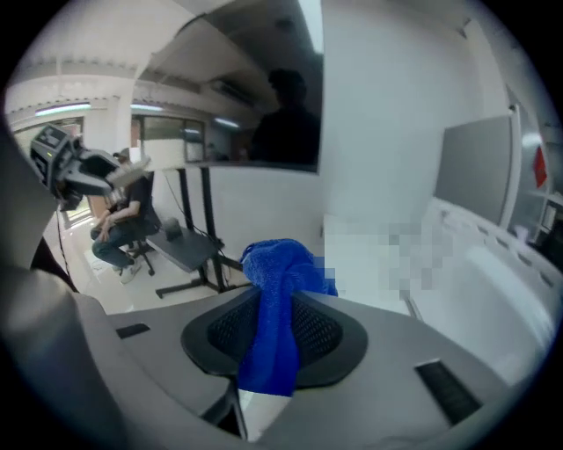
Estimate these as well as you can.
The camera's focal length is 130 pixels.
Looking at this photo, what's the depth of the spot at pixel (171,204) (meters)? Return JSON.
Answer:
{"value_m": 1.331}
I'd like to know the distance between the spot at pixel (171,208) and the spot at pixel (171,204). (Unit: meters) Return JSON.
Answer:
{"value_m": 0.063}
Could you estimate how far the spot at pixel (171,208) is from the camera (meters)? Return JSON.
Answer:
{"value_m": 1.361}
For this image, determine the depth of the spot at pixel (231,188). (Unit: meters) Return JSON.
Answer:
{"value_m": 0.976}
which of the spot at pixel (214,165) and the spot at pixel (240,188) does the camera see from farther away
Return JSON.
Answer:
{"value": "spot at pixel (240,188)"}
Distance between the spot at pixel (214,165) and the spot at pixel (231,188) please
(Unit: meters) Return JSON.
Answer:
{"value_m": 0.632}
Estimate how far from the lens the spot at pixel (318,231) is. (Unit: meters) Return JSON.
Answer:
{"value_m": 0.873}
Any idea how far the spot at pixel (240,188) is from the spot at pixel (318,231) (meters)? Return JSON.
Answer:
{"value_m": 0.636}
